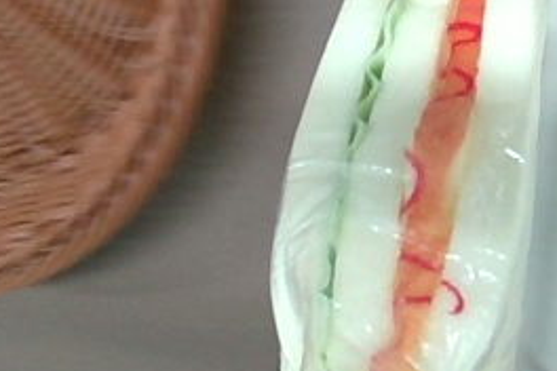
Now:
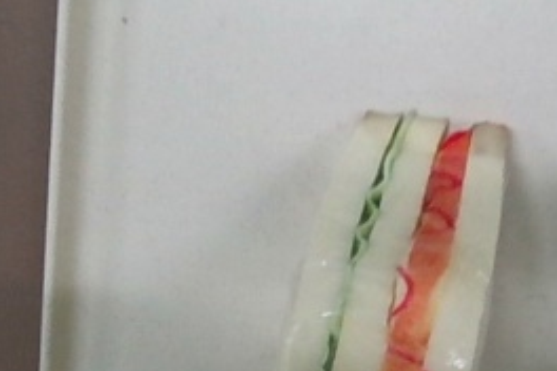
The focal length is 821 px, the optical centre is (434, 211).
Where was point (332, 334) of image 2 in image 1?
moved
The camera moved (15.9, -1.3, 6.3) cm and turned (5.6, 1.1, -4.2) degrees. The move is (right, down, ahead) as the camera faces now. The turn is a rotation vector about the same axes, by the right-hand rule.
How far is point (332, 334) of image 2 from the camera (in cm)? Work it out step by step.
In image 1: it moved, so can't triangulate
Estimated depth ≈ 19.9 cm
